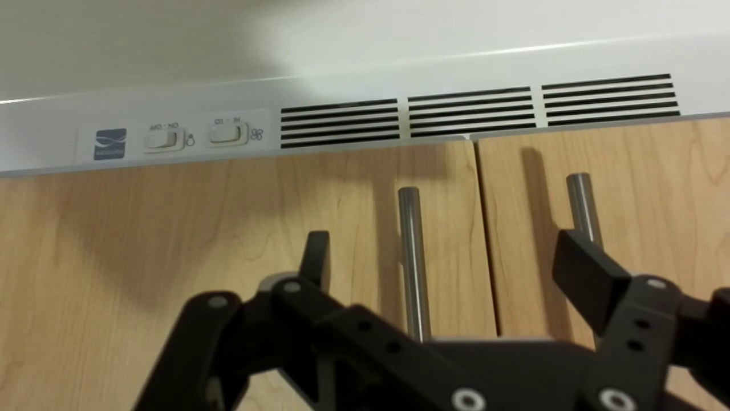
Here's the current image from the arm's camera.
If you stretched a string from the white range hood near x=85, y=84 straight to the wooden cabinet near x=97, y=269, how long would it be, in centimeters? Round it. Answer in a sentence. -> The wooden cabinet near x=97, y=269 lies at a distance from the white range hood near x=85, y=84 of about 14 cm.
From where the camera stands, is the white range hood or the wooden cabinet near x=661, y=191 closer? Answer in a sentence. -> Looking at the white range hood and the wooden cabinet near x=661, y=191, what sits nearer the lens is the wooden cabinet.
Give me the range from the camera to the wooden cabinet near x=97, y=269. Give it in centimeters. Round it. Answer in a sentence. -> Along the camera's viewing axis, the wooden cabinet near x=97, y=269 is 27 cm out.
